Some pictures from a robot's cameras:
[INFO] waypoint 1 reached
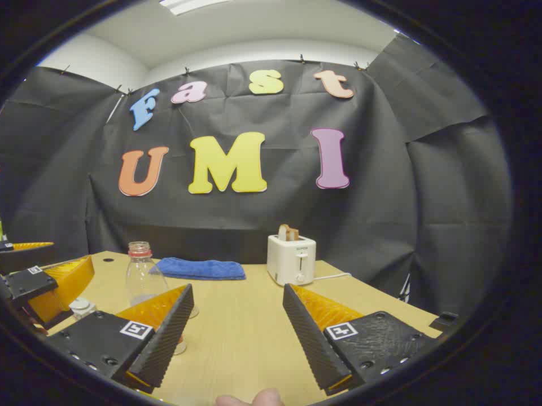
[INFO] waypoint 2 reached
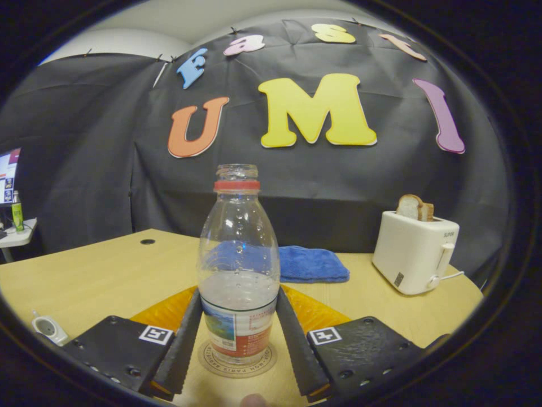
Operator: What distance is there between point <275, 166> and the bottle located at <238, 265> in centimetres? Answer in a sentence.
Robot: A straight line from point <275, 166> to the bottle located at <238, 265> would be 47.7 centimeters long.
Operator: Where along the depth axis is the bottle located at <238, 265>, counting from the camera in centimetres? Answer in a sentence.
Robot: The photo places the bottle located at <238, 265> at a depth of 10.1 centimeters.
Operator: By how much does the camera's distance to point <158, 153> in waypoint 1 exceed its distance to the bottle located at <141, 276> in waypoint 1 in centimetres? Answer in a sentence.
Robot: Measured from the camera, point <158, 153> in waypoint 1 sits behind the bottle located at <141, 276> in waypoint 1 by 64.4 centimeters.
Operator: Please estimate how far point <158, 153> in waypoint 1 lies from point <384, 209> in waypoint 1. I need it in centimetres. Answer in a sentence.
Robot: From point <158, 153> in waypoint 1 to point <384, 209> in waypoint 1 it is 117.0 centimeters.
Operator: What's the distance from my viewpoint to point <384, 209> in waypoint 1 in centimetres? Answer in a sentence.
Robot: Relative to the camera, point <384, 209> in waypoint 1 sits at a depth of 69.2 centimeters.
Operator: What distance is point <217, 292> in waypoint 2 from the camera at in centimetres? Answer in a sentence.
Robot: The camera sees point <217, 292> in waypoint 2 at a depth of 9.7 centimeters.
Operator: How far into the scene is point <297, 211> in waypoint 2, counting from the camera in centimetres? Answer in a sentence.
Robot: The distance from the camera to point <297, 211> in waypoint 2 is 52.3 centimeters.
